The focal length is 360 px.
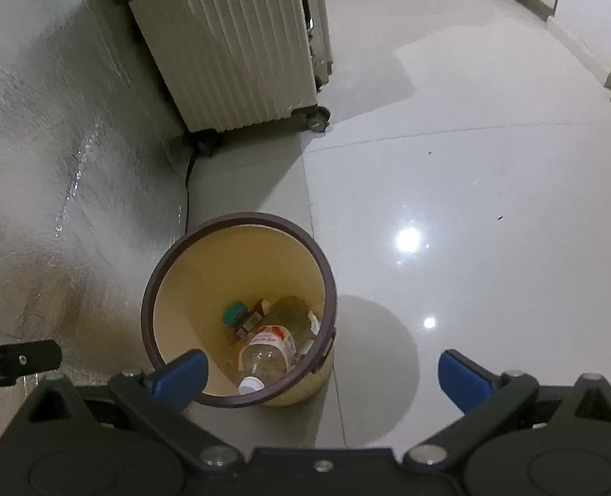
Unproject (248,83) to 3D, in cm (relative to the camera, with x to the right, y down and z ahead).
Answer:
(-13.7, -38.5, 76.4)

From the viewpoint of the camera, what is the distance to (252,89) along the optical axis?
30.79 inches

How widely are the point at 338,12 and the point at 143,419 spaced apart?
5.445ft

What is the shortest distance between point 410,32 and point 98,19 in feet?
3.642

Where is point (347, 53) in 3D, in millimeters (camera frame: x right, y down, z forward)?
(136, -679, 1105)

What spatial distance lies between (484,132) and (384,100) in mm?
293

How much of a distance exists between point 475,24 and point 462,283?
1209 millimetres

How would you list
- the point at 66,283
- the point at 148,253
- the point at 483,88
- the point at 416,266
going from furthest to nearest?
the point at 483,88 → the point at 416,266 → the point at 148,253 → the point at 66,283

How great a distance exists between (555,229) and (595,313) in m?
0.210

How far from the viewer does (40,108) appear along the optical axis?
329mm

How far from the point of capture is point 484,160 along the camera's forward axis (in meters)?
0.776

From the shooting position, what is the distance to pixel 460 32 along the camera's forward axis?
1.122 meters

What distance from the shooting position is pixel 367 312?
2.107ft

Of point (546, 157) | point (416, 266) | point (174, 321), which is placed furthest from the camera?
point (546, 157)

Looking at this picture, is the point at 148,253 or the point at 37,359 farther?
the point at 148,253

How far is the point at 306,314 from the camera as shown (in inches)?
24.32

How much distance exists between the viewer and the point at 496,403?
0.227ft

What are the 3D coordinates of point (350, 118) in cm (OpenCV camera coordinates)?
(11.8, -35.3, 91.8)

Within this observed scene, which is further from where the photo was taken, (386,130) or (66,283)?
(386,130)

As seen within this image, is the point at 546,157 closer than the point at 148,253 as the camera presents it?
No

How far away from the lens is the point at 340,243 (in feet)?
2.380

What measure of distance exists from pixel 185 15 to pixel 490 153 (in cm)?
77.1

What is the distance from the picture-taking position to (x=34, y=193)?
1.042ft
